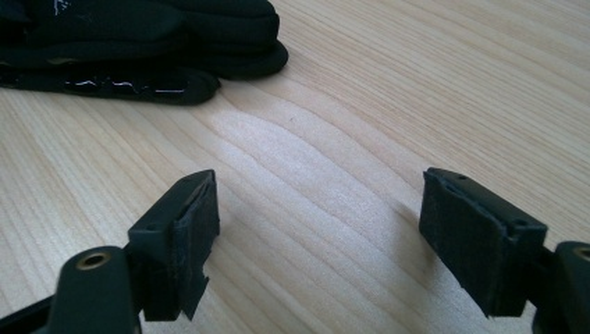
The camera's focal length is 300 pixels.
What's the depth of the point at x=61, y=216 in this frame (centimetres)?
10.6 centimetres
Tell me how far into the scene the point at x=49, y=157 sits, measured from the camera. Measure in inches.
4.6 inches
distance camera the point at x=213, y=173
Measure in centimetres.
9.0 centimetres
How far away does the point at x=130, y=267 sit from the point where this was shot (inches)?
2.4 inches
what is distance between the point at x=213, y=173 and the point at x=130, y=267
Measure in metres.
0.036 metres
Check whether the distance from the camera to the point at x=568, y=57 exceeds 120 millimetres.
Yes
